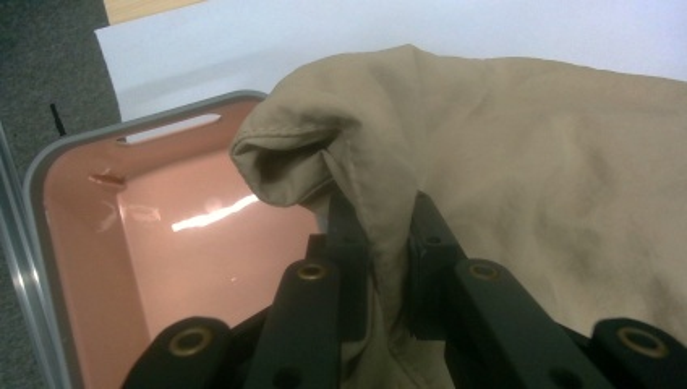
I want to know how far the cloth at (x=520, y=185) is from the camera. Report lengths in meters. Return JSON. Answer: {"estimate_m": 0.192}
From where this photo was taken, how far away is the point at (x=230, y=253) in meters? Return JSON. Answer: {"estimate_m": 0.329}
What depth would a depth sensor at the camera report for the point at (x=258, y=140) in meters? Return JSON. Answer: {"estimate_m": 0.094}
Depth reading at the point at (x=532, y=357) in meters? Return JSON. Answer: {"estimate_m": 0.050}
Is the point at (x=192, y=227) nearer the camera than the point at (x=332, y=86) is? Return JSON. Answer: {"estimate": false}
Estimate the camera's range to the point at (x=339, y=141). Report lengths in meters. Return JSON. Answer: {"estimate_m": 0.093}
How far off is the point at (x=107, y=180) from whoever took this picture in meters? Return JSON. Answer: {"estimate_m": 0.307}
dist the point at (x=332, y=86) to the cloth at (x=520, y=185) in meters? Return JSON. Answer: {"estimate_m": 0.137}
